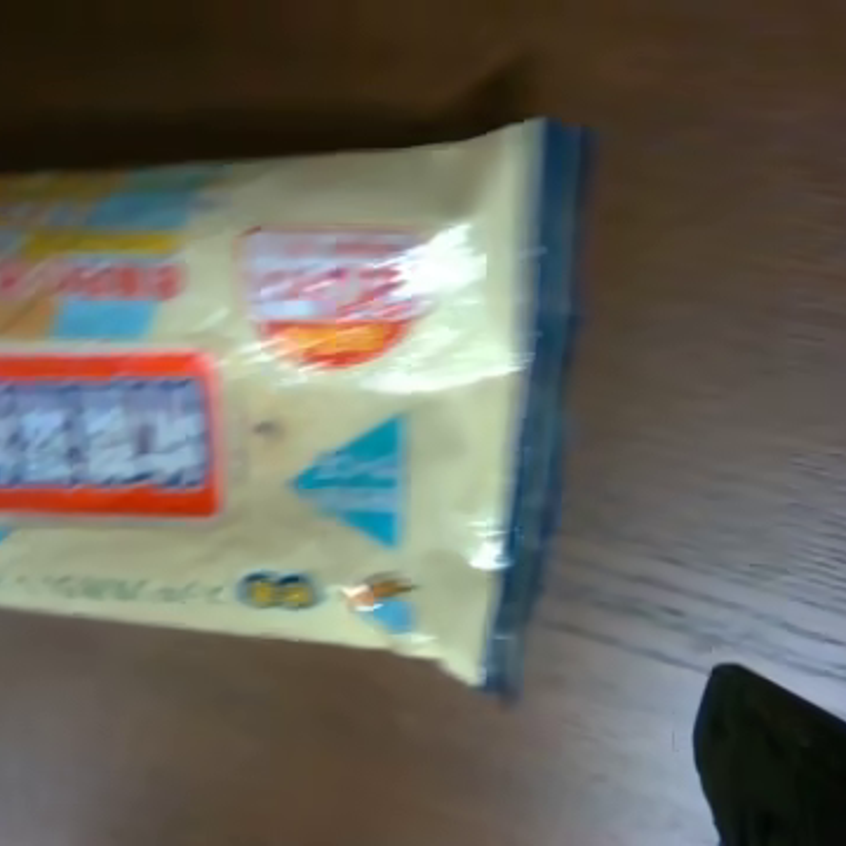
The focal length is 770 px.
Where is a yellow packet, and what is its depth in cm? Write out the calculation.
Pixel: (175, 424)
Opposite edges: (108, 618), (153, 169)
Apparent span = sqrt((153 - 108)**2 + (618 - 169)**2) = 451 px
Real span ~ 11.2 cm
Depth = focal length * real span / apparent span = 770 * 11.2 / 451 = 19.1 cm
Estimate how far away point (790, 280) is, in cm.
16.4
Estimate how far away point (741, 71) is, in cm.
15.4
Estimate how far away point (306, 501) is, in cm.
17.6
